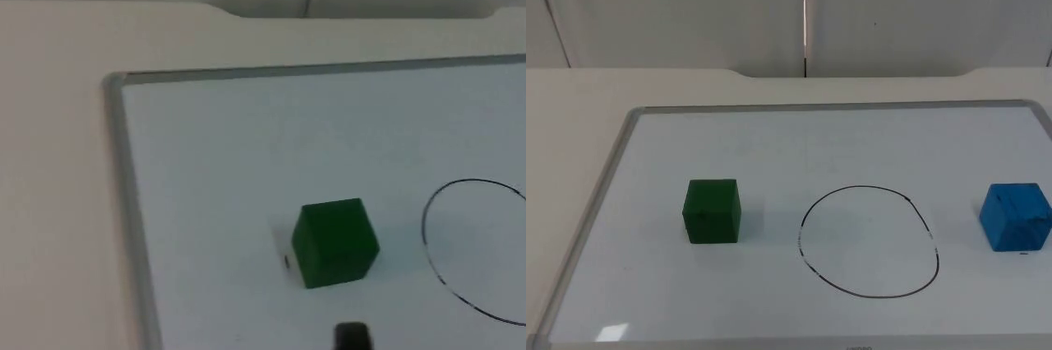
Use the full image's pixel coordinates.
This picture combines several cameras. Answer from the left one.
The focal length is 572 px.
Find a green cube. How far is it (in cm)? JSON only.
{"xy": [334, 242], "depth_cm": 41.6}
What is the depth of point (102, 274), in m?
0.425
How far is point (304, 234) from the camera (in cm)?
43.3
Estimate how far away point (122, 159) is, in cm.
49.5
